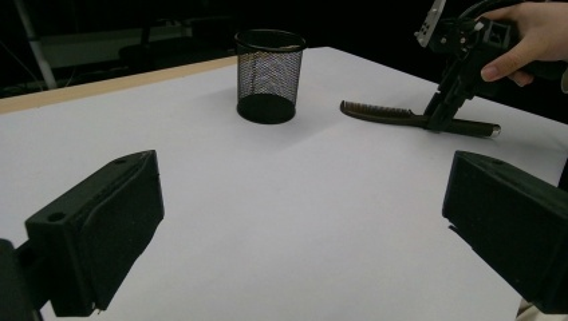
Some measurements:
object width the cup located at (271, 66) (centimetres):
7.5
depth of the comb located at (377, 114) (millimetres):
416
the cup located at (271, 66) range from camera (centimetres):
33.9
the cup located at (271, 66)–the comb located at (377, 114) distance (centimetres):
17.2
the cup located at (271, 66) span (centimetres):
12.6
